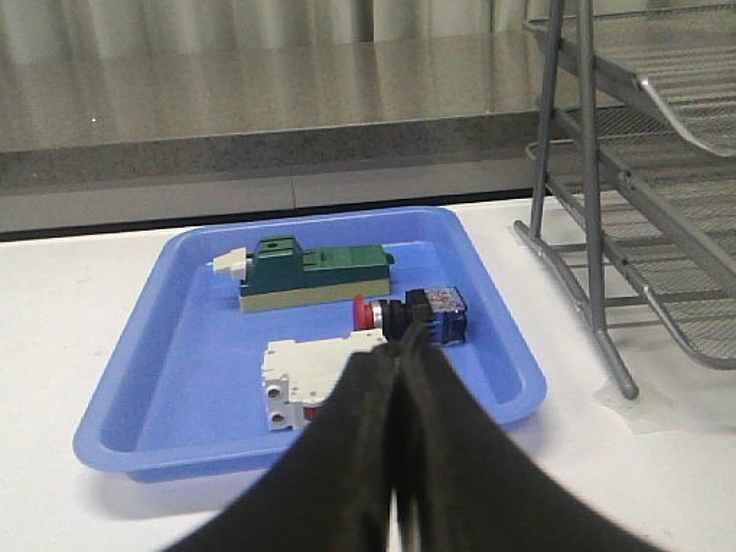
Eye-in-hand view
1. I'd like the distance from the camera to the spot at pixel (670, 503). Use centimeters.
about 35.5 cm
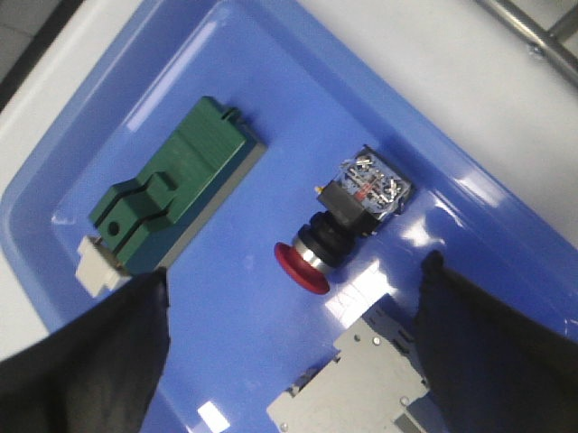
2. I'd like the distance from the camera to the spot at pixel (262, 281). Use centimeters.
about 27.1 cm
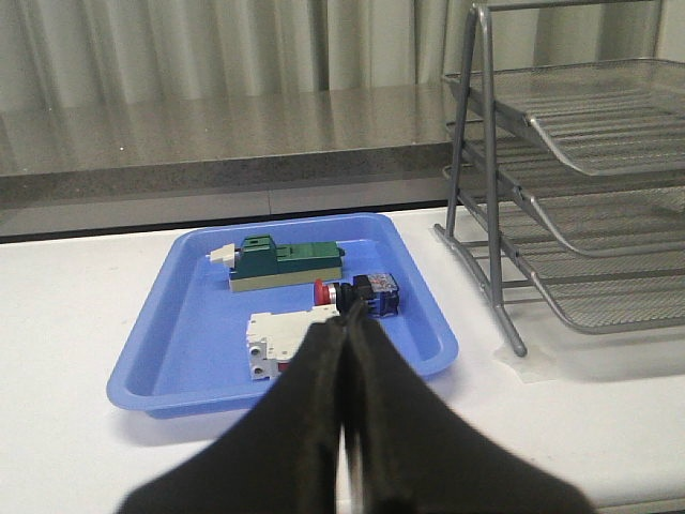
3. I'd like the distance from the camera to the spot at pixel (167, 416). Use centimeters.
about 37.9 cm
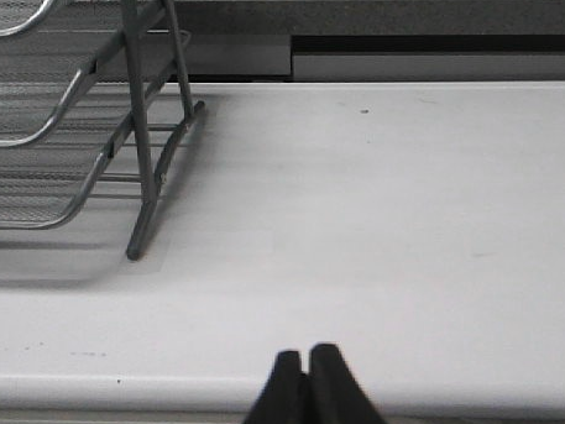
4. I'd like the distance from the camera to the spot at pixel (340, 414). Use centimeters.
about 8.5 cm
